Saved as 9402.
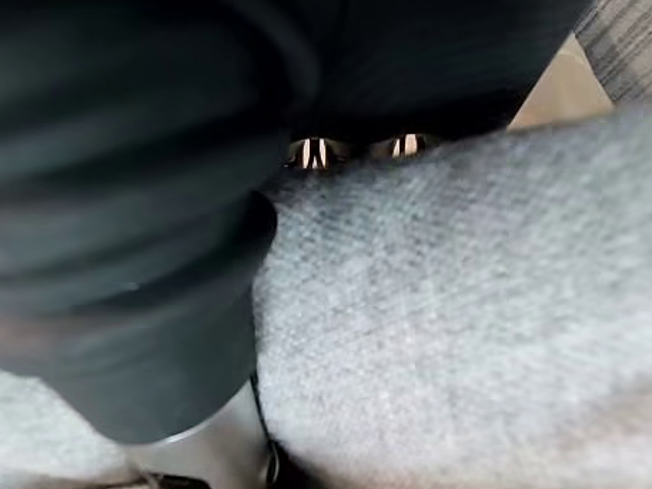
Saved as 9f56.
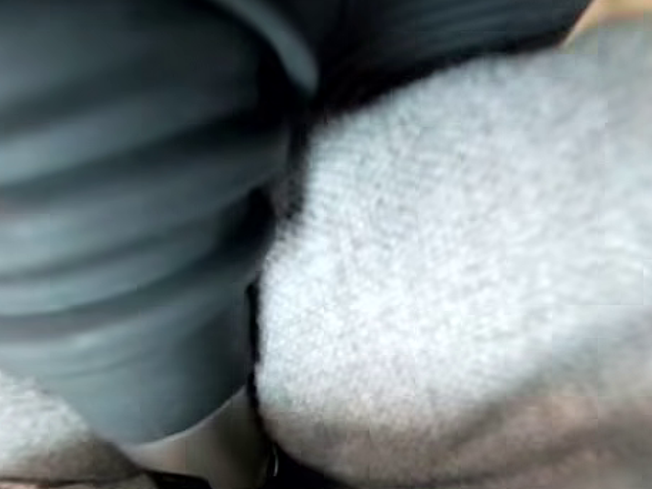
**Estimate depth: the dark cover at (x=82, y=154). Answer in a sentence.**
From the viewpoint of this photo, the dark cover at (x=82, y=154) is 1.6 inches away.

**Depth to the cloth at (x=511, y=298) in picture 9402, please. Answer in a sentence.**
In camera coordinates, the cloth at (x=511, y=298) in picture 9402 has a depth of 1.8 inches.

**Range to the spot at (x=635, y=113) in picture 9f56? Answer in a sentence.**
The depth of the spot at (x=635, y=113) in picture 9f56 is 2.3 inches.

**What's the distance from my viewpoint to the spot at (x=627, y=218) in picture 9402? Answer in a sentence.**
The depth of the spot at (x=627, y=218) in picture 9402 is 1.8 inches.

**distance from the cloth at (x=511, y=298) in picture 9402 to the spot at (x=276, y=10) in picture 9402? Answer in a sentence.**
The real-world distance between the cloth at (x=511, y=298) in picture 9402 and the spot at (x=276, y=10) in picture 9402 is approximately 1.5 inches.

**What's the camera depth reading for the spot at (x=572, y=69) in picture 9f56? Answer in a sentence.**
The depth of the spot at (x=572, y=69) in picture 9f56 is 3.3 inches.

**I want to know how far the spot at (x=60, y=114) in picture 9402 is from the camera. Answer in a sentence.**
The spot at (x=60, y=114) in picture 9402 sits 1.4 inches from the camera.

